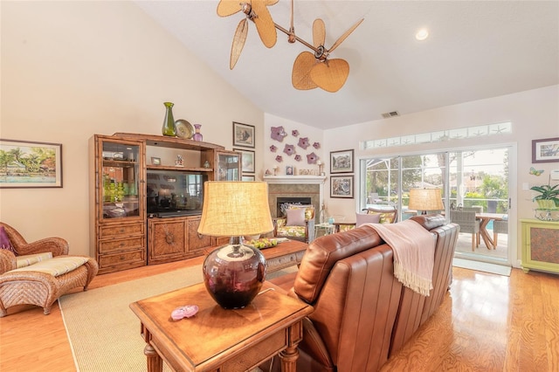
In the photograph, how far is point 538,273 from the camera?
11.8ft

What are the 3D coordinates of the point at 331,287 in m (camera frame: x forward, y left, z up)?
(1.24, -0.26, -0.50)

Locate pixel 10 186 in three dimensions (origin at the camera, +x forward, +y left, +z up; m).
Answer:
(3.13, 3.35, -0.01)

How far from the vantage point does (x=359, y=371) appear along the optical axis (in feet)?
4.65

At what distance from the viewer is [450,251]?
7.74 ft

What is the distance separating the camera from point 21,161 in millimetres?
3191

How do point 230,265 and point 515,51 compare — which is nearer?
point 230,265

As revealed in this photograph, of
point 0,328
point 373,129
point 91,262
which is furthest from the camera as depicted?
point 373,129

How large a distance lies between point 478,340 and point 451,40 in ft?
10.7

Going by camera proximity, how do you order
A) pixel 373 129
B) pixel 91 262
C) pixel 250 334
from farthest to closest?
pixel 373 129
pixel 91 262
pixel 250 334

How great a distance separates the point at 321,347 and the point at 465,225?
14.5 feet

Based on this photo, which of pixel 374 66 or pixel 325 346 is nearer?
pixel 325 346

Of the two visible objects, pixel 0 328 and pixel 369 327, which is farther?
pixel 0 328

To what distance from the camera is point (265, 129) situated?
5.76 meters

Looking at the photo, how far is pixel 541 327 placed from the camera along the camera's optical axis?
2207 millimetres

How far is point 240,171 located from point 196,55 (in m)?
2.28

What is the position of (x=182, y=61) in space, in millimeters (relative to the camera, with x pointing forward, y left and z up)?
(4508, 1746, 2231)

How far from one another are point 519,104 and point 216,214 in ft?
16.4

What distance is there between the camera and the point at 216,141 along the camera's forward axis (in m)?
5.00

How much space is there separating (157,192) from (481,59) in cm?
512

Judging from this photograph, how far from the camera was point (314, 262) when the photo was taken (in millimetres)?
1296

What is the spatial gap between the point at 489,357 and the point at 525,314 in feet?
3.35

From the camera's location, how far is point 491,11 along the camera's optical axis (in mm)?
2660
